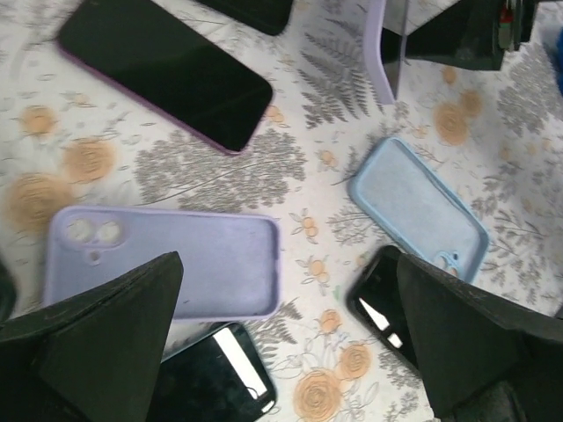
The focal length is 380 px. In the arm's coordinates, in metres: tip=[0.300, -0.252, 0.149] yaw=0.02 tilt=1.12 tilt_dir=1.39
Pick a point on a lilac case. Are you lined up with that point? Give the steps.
Lilac case: at (218, 242)
Where the gripper would land, going straight down: (214, 275)
Gap right in the picture ≈ 0.001 m
Gap up in the picture ≈ 0.024 m
Picture right, in the arm's axes = (cos(yaw), sin(yaw)) = (cos(0.02), sin(0.02)) = (1.000, 0.020)
Picture up, in the arm's axes = (-sin(yaw), cos(yaw)) = (-0.020, 1.000)
Move = gap right × picture right + gap up × picture up = 0.001 × (1.000, 0.020) + 0.024 × (-0.020, 1.000) = (0.001, 0.024) m
Goal = tip + move = (0.300, -0.252) + (0.001, 0.024) = (0.301, -0.228) m
Distance to move = √(0.001² + 0.024²) = 0.024 m
Lined up (within 0.02 m)? 0.024 ≥ 0.02, so no
